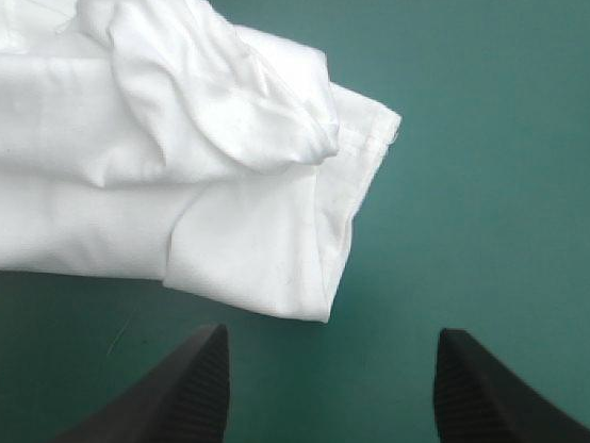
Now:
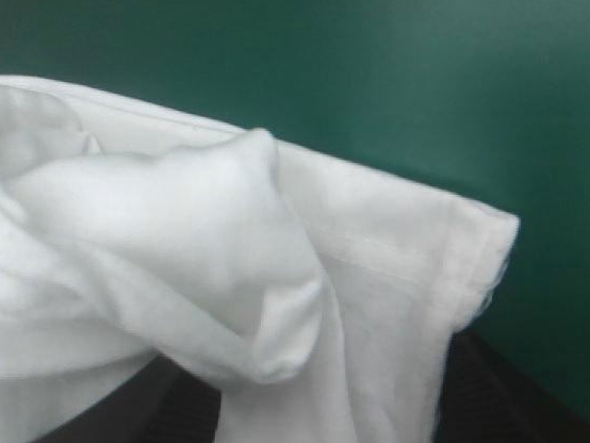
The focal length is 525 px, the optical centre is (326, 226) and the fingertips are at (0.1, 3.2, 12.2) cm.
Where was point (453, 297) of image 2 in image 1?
[376, 147]
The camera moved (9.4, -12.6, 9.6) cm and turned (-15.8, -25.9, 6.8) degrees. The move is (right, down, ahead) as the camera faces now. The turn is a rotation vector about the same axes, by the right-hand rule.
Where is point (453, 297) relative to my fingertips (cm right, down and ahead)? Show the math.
In image 1: (376, 147)
Lens distortion: small
With the camera's turn undone = (376, 147) rotated by (15.8, 25.9, -6.8) degrees = (642, -66)
Shift in y = -66 - 297 = -363 px
Pixels from centre = -66 - 226 = -292 px
Depth = (focal length * move down - pixels from centre * move ahead) / shift = (525 * (-12.6) - (-292) * 9.6) / (-363) = (-6615 - (-2803.2)) / (-363) = -3811.8 / (-363) = 10.5 cm
Right of the camera = (x - centre x) * depth / focal length = (453 - 326) * 10.5 / 525 = 2.5 cm
Down from the camera = (y - centre y) * depth / focal length = (297 - 226) * 10.5 / 525 = 1.4 cm
From the fingertips = (right, down, depth) - fingertips = (2.5, 1.4, 10.5) - (0.1, 3.2, 12.2) = (2.4, -1.8, -1.7) cm
If I closed now, would that point be between the fingertips? no
